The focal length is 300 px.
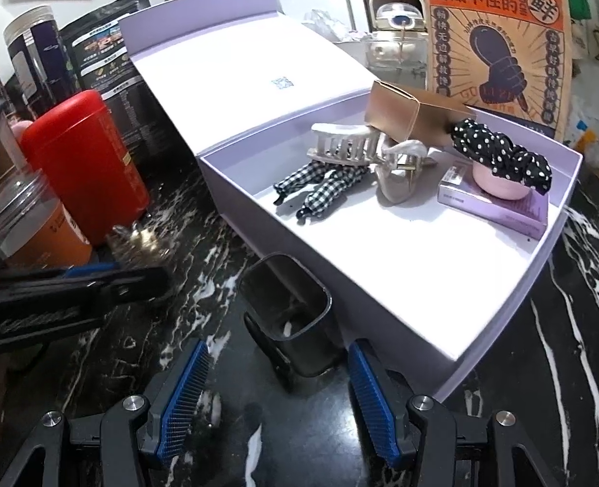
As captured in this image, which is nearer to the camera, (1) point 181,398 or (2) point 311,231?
(1) point 181,398

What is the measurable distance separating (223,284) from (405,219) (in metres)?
0.136

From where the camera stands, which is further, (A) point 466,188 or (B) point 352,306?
(A) point 466,188

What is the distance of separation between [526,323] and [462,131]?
141 mm

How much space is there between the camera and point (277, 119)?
0.247m

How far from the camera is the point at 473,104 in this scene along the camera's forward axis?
24.1 cm

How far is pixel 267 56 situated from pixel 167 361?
1.017 ft

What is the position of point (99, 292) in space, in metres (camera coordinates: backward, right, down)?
(-0.097, -0.078, 0.018)

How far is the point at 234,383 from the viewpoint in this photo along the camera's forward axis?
0.459 ft

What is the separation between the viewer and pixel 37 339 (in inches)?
2.77

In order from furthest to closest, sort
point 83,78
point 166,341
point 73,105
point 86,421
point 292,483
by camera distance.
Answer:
point 83,78, point 73,105, point 166,341, point 292,483, point 86,421

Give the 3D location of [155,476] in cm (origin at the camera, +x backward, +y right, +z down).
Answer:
(-10.2, -7.0, 11.5)

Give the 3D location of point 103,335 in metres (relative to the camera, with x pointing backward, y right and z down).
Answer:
(-0.177, -0.143, 0.066)

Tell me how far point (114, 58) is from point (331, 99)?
0.281 metres

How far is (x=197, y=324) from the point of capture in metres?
0.173

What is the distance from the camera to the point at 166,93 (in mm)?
248

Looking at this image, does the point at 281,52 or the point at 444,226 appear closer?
the point at 444,226

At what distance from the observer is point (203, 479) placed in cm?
10.1

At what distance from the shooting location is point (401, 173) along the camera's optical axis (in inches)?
9.21

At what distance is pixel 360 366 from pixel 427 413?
0.035 metres

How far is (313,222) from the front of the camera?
220 millimetres

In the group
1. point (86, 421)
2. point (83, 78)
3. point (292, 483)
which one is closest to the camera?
point (86, 421)

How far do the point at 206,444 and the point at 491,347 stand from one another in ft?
0.501
